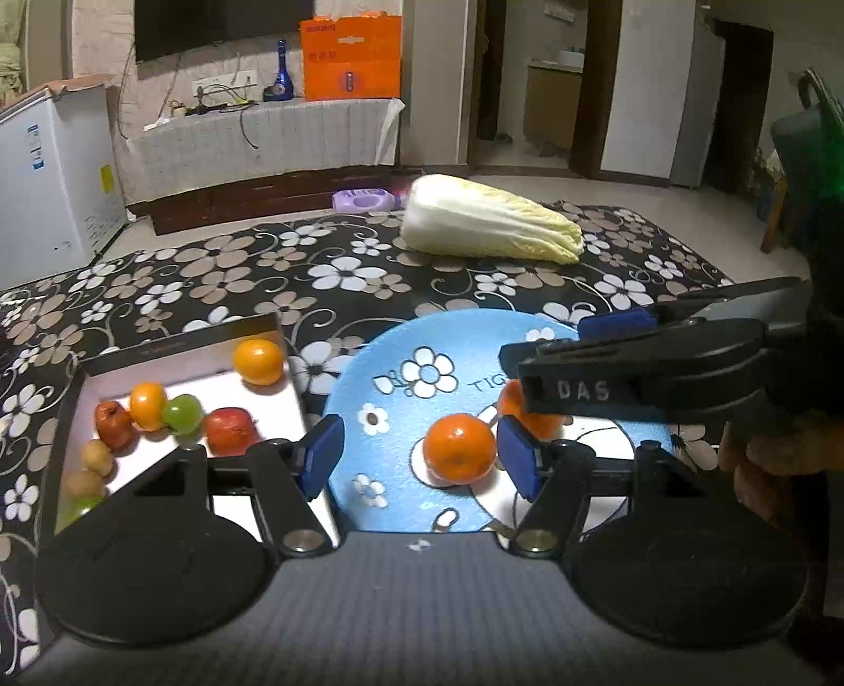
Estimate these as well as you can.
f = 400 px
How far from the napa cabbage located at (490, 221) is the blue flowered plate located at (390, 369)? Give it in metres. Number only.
0.208
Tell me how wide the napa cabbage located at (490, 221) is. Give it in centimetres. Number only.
7.6
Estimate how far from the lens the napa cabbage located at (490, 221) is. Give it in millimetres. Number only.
391
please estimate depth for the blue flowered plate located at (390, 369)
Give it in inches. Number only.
10.4
